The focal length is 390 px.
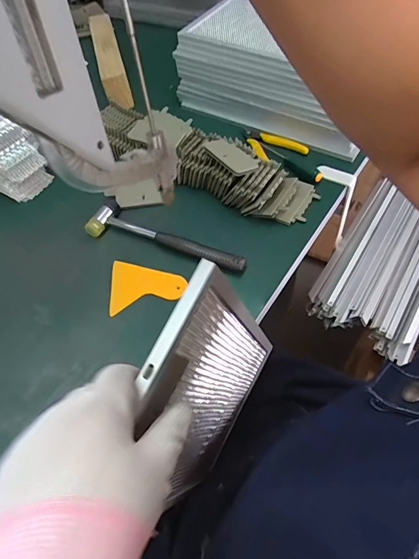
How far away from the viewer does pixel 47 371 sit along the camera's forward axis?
1.513 feet

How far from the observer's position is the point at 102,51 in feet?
2.477

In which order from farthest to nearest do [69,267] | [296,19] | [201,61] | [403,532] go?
[201,61] > [69,267] > [296,19] > [403,532]

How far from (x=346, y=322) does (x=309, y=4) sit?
20.41 inches

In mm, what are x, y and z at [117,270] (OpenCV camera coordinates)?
(-126, -12, 530)

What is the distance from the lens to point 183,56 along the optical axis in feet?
2.208

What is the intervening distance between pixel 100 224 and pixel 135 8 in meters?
0.713

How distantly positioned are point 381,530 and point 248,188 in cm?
45.3

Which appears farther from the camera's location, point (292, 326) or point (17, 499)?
point (292, 326)

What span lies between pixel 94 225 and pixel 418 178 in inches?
16.75

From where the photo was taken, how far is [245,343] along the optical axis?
529 mm

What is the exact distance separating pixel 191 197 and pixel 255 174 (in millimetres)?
106

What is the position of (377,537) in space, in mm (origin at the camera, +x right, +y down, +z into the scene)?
(72, 110, 164)

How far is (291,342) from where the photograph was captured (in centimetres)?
120.6

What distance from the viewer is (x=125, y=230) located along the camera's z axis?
57.6 centimetres

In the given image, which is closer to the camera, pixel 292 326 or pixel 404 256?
pixel 404 256

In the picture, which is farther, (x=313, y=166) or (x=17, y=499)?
(x=313, y=166)

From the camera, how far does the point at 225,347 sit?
20.66 inches

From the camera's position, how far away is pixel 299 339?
3.971ft

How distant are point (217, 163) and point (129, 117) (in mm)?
201

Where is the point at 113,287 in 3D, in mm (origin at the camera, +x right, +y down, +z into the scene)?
(-128, 11, 514)

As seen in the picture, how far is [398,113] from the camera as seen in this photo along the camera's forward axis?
0.754ft

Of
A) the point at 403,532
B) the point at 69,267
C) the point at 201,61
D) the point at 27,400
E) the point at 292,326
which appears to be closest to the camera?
the point at 403,532
